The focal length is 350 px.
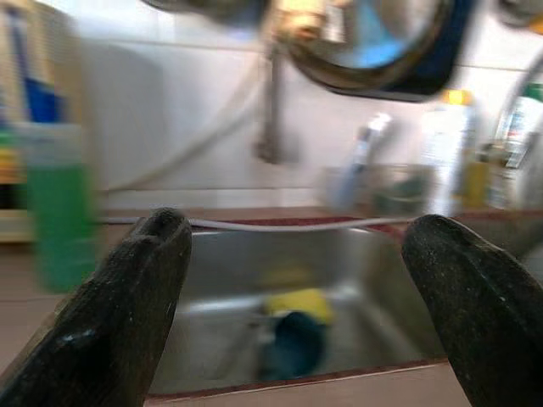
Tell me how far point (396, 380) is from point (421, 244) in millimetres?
222

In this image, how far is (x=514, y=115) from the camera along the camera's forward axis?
2.182 feet

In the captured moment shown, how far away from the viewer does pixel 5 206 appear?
15.17 inches

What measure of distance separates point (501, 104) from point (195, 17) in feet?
2.02

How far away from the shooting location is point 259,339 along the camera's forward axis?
52.1cm

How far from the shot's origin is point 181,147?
0.58m

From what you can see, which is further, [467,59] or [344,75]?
[467,59]

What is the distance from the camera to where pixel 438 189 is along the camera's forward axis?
616mm

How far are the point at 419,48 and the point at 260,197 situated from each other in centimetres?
36.5

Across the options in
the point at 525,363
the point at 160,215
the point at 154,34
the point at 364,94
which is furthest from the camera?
the point at 364,94

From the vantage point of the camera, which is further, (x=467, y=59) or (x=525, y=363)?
(x=467, y=59)

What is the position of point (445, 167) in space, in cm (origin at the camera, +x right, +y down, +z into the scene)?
(30.2, -6.2, 60.2)

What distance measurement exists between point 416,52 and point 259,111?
0.27 meters

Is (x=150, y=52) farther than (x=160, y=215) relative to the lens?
Yes

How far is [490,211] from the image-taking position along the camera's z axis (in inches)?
27.66

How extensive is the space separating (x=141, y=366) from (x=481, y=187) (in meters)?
0.79

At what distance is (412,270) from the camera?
9.8 cm

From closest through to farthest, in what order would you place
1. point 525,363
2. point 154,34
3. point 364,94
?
point 525,363
point 154,34
point 364,94

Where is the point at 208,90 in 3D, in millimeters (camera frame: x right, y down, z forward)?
(-109, -185, 563)

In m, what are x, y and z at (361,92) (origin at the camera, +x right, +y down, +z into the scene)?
(0.154, -0.193, 0.603)

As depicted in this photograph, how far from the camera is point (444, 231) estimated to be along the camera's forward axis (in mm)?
86

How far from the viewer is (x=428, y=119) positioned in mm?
617

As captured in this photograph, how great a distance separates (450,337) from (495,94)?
0.77 meters
